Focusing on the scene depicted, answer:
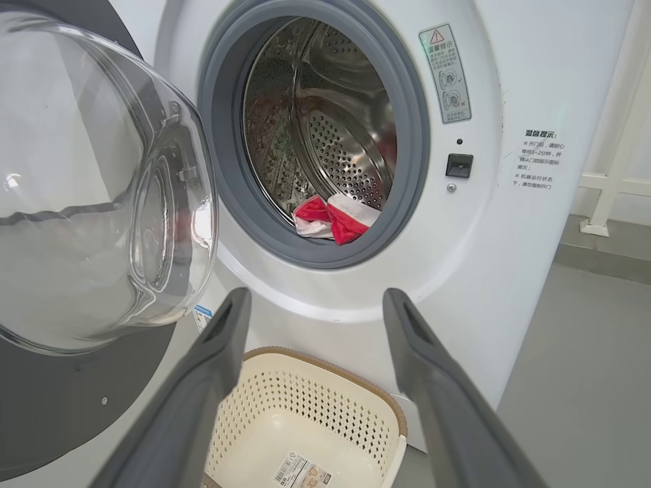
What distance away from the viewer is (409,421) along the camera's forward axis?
49.7 cm

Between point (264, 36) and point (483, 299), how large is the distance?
42.4 cm

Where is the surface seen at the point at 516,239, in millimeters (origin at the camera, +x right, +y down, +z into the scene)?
(176, -4, 318)

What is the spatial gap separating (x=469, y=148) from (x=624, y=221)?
120.7 cm

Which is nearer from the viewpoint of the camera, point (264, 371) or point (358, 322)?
point (358, 322)

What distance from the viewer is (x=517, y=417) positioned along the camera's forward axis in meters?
0.60

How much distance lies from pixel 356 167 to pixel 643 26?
2.976 feet

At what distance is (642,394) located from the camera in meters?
0.63

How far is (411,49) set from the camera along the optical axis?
1.046 ft

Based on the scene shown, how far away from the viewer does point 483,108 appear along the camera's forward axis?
1.007 feet

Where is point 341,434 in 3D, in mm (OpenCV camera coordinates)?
(26, 331, 553)

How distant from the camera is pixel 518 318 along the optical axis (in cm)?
34.6

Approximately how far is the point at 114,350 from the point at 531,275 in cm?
41.9

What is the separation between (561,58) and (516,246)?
15.2 cm

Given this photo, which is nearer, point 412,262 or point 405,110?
point 405,110

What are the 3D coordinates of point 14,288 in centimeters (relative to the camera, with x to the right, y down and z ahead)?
(-21.7, 3.0, 21.1)

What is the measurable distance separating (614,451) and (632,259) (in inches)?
25.37

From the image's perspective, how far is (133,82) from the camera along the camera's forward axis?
0.933 feet

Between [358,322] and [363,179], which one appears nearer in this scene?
[358,322]

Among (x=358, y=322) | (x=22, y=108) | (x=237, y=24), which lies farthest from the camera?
(x=358, y=322)

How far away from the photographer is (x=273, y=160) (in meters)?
0.78

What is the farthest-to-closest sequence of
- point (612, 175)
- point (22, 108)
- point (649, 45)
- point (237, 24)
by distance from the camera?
point (612, 175) → point (649, 45) → point (237, 24) → point (22, 108)

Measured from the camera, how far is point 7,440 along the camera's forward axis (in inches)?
8.37
